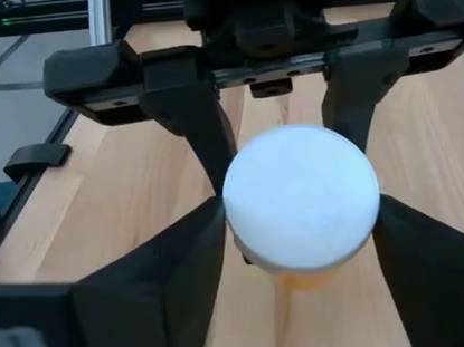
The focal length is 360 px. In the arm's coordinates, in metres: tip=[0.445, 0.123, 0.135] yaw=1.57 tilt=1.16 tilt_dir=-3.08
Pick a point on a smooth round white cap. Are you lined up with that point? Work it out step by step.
Smooth round white cap: pixel (301, 185)
Spot straight below the gripper: (296, 210)
Error right in the picture ≈ 0.003 m
Error up in the picture ≈ 0.002 m
Picture right, in the arm's axes = (cos(yaw), sin(yaw)) = (cos(1.57), sin(1.57)) = (0.001, 1.000)
Picture up, in the arm's axes = (-sin(yaw), cos(yaw)) = (-1.000, 0.001)
Move = error right × picture right + error up × picture up = 0.003 × (0.001, 1.000) + 0.002 × (-1.000, 0.001) = (-0.002, 0.003) m
Goal = tip + move = (0.445, 0.123) + (-0.002, 0.003) = (0.443, 0.126) m
Distance to move = √((-0.002)² + 0.003²) = 0.004 m
Lined up (within 0.02 m)? 0.004 < 0.02, so yes
